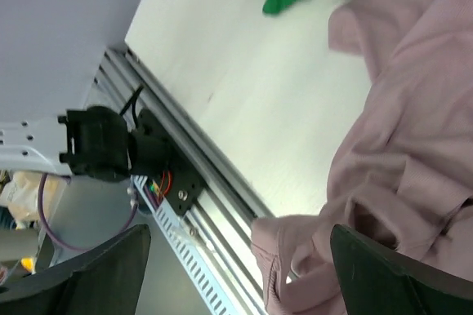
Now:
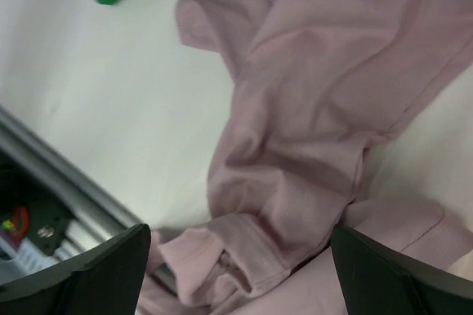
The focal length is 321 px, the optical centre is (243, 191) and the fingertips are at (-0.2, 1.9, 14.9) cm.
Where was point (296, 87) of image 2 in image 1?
[434, 89]
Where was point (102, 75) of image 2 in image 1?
[254, 72]
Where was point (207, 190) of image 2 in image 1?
[330, 174]
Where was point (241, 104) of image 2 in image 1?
[376, 102]
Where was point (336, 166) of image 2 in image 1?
[466, 164]
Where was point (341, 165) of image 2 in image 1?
[471, 164]
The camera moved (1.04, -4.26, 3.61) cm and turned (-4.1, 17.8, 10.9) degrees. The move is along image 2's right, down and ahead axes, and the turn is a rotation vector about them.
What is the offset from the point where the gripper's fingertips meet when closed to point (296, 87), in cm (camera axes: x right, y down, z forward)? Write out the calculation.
Same point in image 1: (434, 89)
Lens distortion: small
With the camera's turn undone = (434, 89) rotated by (4.1, -17.8, -10.9) degrees = (299, 53)
Shift in y = 53 - 87 = -34 px
Pixels from centre = 53 - 191 = -138 px
Depth = (focal length × move down - pixels from centre × move ahead) / shift = (321 × (-4.26) - (-138) × 3.61) / (-34) = (-1367.46 - (-498.18)) / (-34) = -869.28 / (-34) = 25.6 cm
Right of the camera = (x - centre x) × depth / focal length = (296 - 243) × 25.6 / 321 = 4.2 cm
Down from the camera = (y - centre y) × depth / focal length = (87 - 191) × 25.6 / 321 = -8.3 cm
From the fingertips = (right, down, depth) - fingertips = (4.2, -8.3, 25.6) - (-0.2, 1.9, 14.9) = (4.4, -10.2, 10.7) cm
Would the fingertips close on that exact spot? no
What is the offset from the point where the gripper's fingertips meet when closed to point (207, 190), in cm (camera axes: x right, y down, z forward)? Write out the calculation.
Same point in image 1: (330, 174)
Lens distortion: small
With the camera's turn undone = (330, 174) rotated by (4.1, -17.8, -10.9) degrees = (222, 145)
Shift in y = 145 - 190 = -45 px
Pixels from centre = 145 - 191 = -46 px
Depth = (focal length × move down - pixels from centre × move ahead) / shift = (321 × (-4.26) - (-46) × 3.61) / (-45) = (-1367.46 - (-166.06)) / (-45) = -1201.4 / (-45) = 26.7 cm
Right of the camera = (x - centre x) × depth / focal length = (207 - 243) × 26.7 / 321 = -3.0 cm
Down from the camera = (y - centre y) × depth / focal length = (190 - 191) × 26.7 / 321 = -0.1 cm
From the fingertips = (right, down, depth) - fingertips = (-3.0, -0.1, 26.7) - (-0.2, 1.9, 14.9) = (-2.8, -2.0, 11.8) cm
Would the fingertips close on that exact spot? no
